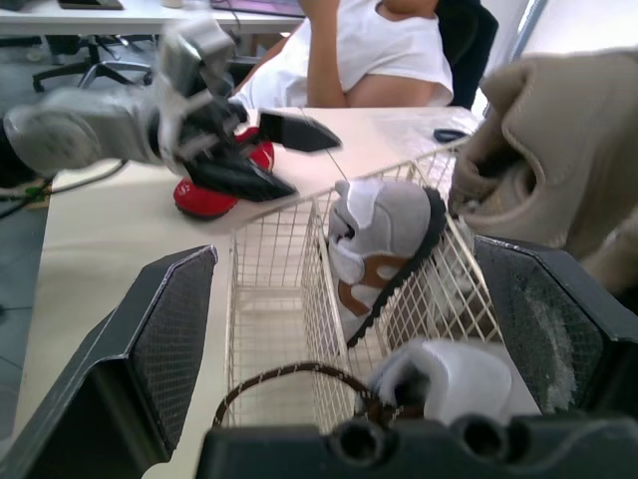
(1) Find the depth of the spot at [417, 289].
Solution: It's about 0.295 m away.
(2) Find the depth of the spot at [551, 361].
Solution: It's about 0.072 m away.
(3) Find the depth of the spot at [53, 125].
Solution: It's about 0.315 m away.
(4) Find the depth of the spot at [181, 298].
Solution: It's about 0.078 m away.
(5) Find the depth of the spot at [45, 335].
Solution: It's about 0.331 m away.
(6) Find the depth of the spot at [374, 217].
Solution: It's about 0.231 m away.
